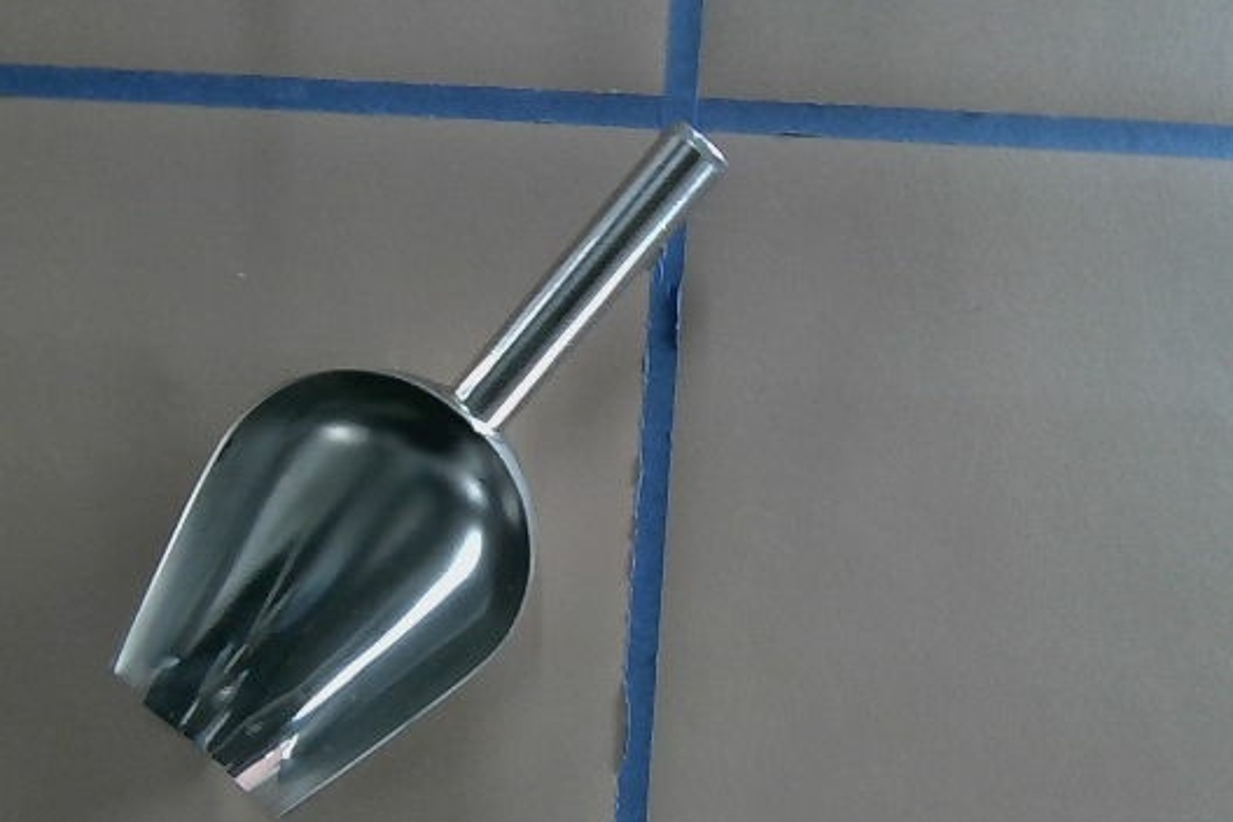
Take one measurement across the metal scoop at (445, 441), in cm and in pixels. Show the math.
Real span ≈ 23.2 cm
Edge pixels: (193, 739), (704, 137)
Span in pixels = √((704 − 193)² + (739 − 137)²) = 790 px
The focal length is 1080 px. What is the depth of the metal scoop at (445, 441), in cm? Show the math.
Distance from the camera = focal length × real span / span in pixels = 1080 × 23.2 / 790 = 31.7 cm
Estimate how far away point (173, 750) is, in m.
0.353
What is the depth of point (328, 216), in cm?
33.7
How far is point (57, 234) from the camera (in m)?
0.341
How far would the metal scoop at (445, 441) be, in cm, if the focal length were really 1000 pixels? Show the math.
Distance from the camera = focal length × real span / span in pixels = 1000 × 23.2 / 790 = 29.4 cm
